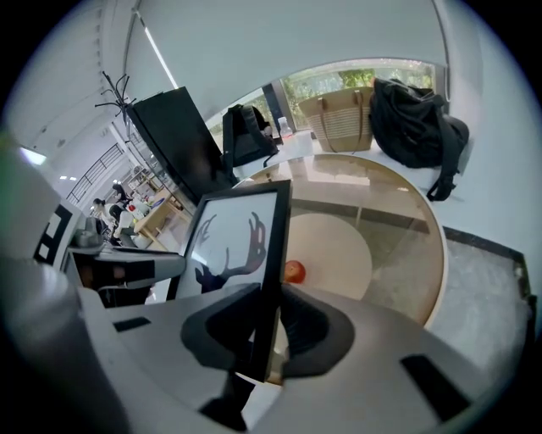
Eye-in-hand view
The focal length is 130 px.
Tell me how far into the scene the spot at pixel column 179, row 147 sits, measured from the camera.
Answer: It's about 588mm away.
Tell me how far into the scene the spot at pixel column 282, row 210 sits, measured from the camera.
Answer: It's about 134mm away.
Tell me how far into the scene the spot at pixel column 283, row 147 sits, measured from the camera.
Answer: It's about 772mm away.
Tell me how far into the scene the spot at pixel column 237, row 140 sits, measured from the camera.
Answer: It's about 746mm away.
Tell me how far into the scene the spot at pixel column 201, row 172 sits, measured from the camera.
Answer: It's about 736mm away.
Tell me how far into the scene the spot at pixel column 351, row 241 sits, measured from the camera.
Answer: It's about 411mm away.
